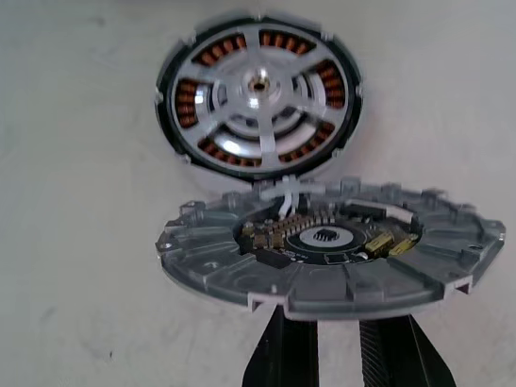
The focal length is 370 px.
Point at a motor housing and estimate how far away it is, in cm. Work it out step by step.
Pixel: (258, 151)
Endpoints: (156, 92), (361, 102)
Span in the image = sqrt((361 - 156)^2 + (102 - 92)^2) = 205 px
True span: about 9.2 cm
Depth = focal length * true span / span in the image = 370 * 9.2 / 205 = 16.6 cm
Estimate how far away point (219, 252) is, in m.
0.09
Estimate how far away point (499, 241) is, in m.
0.10
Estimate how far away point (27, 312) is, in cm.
16.3
